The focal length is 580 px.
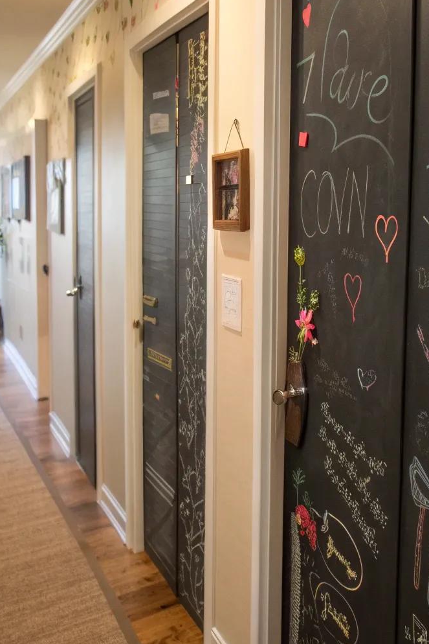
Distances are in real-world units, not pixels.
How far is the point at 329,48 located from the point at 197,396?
1.21 metres

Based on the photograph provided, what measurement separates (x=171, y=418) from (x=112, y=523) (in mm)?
898

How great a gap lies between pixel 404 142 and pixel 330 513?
86 centimetres

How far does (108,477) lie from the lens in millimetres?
2965

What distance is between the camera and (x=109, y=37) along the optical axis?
8.59ft

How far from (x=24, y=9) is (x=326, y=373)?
280 centimetres

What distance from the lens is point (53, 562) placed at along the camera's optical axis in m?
2.55

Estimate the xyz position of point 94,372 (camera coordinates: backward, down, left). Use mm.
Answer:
(-3097, 253, 623)

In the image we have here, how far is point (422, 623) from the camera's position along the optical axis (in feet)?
3.73

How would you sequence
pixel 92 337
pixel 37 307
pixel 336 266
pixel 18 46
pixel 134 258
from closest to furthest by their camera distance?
pixel 336 266, pixel 134 258, pixel 92 337, pixel 18 46, pixel 37 307

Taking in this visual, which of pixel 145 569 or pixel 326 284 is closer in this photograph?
pixel 326 284

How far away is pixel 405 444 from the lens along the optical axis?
1.14 meters

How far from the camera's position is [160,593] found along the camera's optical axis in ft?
7.75

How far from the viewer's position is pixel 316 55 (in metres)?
1.29

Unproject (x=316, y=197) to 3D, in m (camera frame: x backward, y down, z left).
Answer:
(-1.34, -0.30, -0.24)

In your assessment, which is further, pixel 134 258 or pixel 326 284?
pixel 134 258

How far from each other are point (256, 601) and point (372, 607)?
0.48 metres

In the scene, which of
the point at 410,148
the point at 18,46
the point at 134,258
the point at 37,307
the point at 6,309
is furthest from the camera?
the point at 6,309

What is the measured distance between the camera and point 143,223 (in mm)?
2409

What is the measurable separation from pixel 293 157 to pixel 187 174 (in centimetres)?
64

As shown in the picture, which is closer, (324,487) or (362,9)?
(362,9)

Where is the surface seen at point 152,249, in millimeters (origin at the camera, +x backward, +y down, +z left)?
(-2340, -298, 251)

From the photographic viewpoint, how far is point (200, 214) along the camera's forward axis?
192cm
